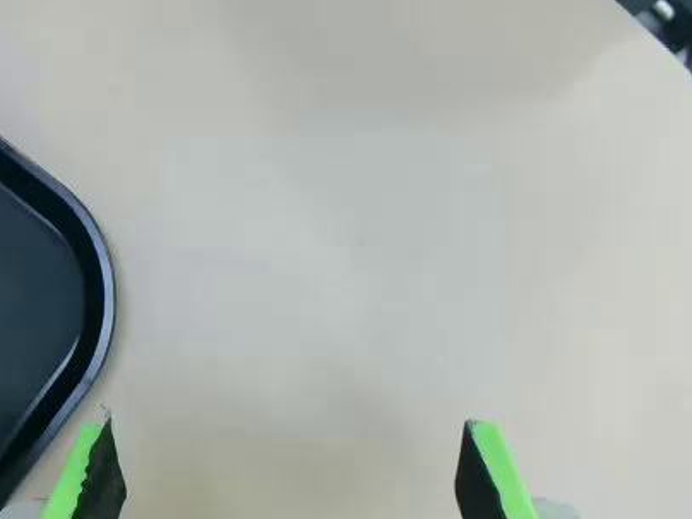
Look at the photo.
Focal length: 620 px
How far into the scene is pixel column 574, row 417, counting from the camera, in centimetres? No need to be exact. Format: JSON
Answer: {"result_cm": 28}
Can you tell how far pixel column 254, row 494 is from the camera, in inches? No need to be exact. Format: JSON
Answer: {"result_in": 9}
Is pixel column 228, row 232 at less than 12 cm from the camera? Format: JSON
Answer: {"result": false}
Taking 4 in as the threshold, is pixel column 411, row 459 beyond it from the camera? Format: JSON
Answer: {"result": true}
